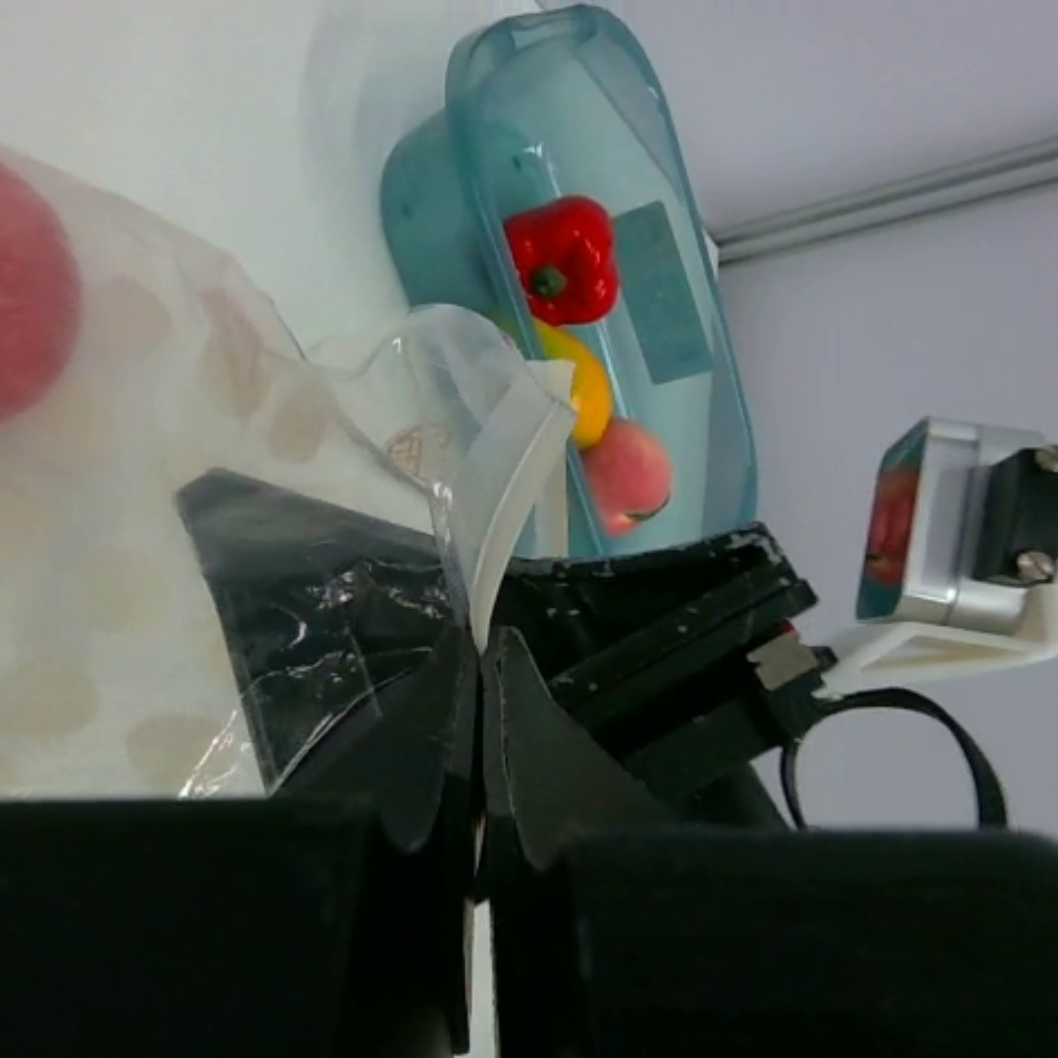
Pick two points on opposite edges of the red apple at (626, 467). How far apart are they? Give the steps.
Real span ≈ 6.5 cm
Edge pixels: (610, 423), (645, 519)
Span in pixels = sqrt((645 - 610)^2 + (519 - 423)^2) = 102 px
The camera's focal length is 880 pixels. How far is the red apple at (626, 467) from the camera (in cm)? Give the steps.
Depth = focal length * real span / span in pixels = 880 * 6.5 / 102 = 56.1 cm
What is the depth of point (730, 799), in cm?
16.9
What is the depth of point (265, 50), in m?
0.403
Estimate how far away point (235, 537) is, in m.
0.180
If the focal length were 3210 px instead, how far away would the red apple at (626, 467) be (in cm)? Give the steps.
Depth = focal length * real span / span in pixels = 3210 * 6.5 / 102 = 204.6 cm
